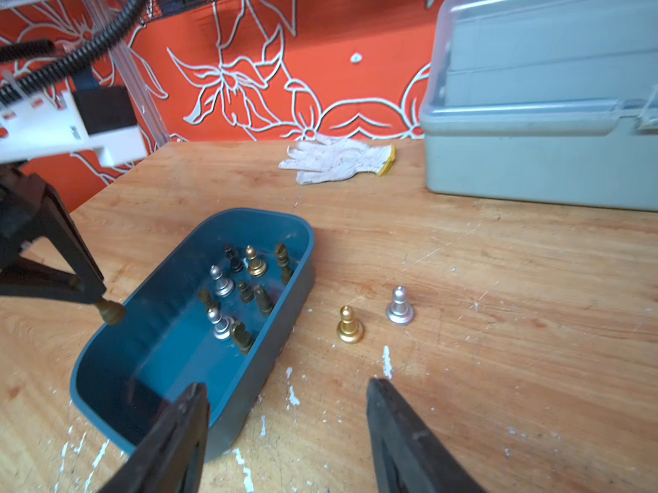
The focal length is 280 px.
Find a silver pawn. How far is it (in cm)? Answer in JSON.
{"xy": [401, 309], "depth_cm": 27.3}
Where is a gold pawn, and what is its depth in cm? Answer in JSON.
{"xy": [350, 327], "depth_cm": 27.1}
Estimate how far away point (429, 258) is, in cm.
32.8
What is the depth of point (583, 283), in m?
0.266
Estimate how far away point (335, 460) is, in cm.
21.5
